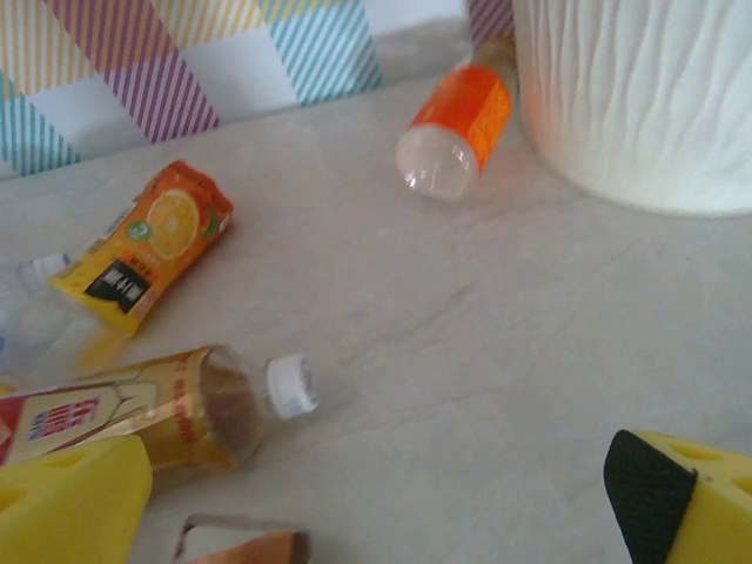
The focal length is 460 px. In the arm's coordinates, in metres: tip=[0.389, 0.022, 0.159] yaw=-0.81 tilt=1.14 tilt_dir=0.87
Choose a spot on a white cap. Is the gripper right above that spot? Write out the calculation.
White cap: at (291, 387)
Spot straight below the gripper: (452, 561)
Gap right in the picture ≈ -0.066 m
Gap up in the picture ≈ 0.071 m
Picture right, in the arm's axes = (cos(yaw), sin(yaw)) = (cos(-0.81), sin(-0.81)) = (0.689, -0.724)
Picture up, in the arm's axes = (-sin(yaw), cos(yaw)) = (0.724, 0.689)
Move = gap right × picture right + gap up × picture up = -0.066 × (0.689, -0.724) + 0.071 × (0.724, 0.689) = (0.006, 0.097) m
Target = tip + move = (0.389, 0.022) + (0.006, 0.097) = (0.395, 0.119) m
Length of the move = √(0.006² + 0.097²) = 0.097 m
Lined up (within 0.02 m)? 0.097 ≥ 0.02, so no
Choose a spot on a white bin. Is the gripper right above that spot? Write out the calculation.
White bin: at (639, 94)
Spot straight below the gripper: (452, 561)
Gap right in the picture ≈ 0.124 m
Gap up in the picture ≈ 0.188 m
Picture right, in the arm's axes = (cos(yaw), sin(yaw)) = (cos(-0.81), sin(-0.81)) = (0.689, -0.724)
Picture up, in the arm's axes = (-sin(yaw), cos(yaw)) = (0.724, 0.689)
Move = gap right × picture right + gap up × picture up = 0.124 × (0.689, -0.724) + 0.188 × (0.724, 0.689) = (0.222, 0.040) m
Target = tip + move = (0.389, 0.022) + (0.222, 0.040) = (0.611, 0.062) m
Length of the move = √(0.222² + 0.040²) = 0.226 m
Lined up (within 0.02 m)? 0.226 ≥ 0.02, so no
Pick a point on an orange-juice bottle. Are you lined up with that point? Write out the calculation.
Orange-juice bottle: at (140, 241)
Spot straight below the gripper: (452, 561)
Gap right in the picture ≈ -0.185 m
Gap up in the picture ≈ 0.186 m
Picture right, in the arm's axes = (cos(yaw), sin(yaw)) = (cos(-0.81), sin(-0.81)) = (0.689, -0.724)
Picture up, in the arm's axes = (-sin(yaw), cos(yaw)) = (0.724, 0.689)
Move = gap right × picture right + gap up × picture up = -0.185 × (0.689, -0.724) + 0.186 × (0.724, 0.689) = (0.007, 0.262) m
Target = tip + move = (0.389, 0.022) + (0.007, 0.262) = (0.396, 0.284) m
Length of the move = √(0.007² + 0.262²) = 0.262 m
Lined up (within 0.02 m)? 0.262 ≥ 0.02, so no
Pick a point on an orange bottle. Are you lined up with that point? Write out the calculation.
Orange bottle: at (452, 129)
Spot straight below the gripper: (452, 561)
Gap right in the picture ≈ 0.031 m
Gap up in the picture ≈ 0.221 m
Picture right, in the arm's axes = (cos(yaw), sin(yaw)) = (cos(-0.81), sin(-0.81)) = (0.689, -0.724)
Picture up, in the arm's axes = (-sin(yaw), cos(yaw)) = (0.724, 0.689)
Move = gap right × picture right + gap up × picture up = 0.031 × (0.689, -0.724) + 0.221 × (0.724, 0.689) = (0.181, 0.130) m
Target = tip + move = (0.389, 0.022) + (0.181, 0.130) = (0.570, 0.152) m
Length of the move = √(0.181² + 0.130²) = 0.223 m
Lined up (within 0.02 m)? 0.223 ≥ 0.02, so no
